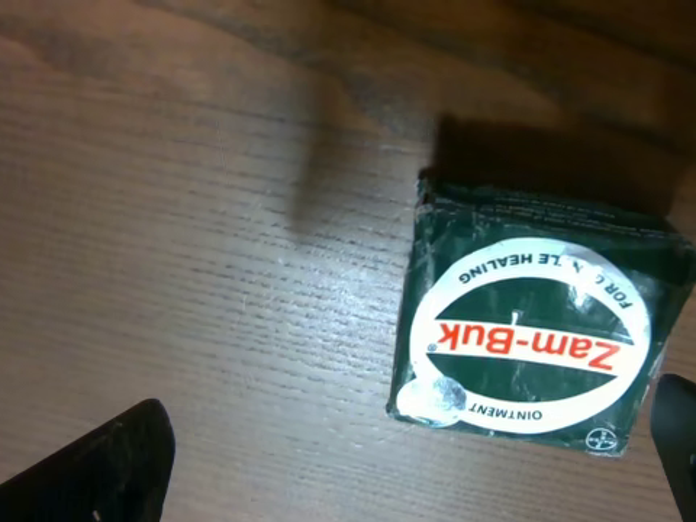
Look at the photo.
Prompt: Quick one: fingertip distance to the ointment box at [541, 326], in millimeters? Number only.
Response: 41

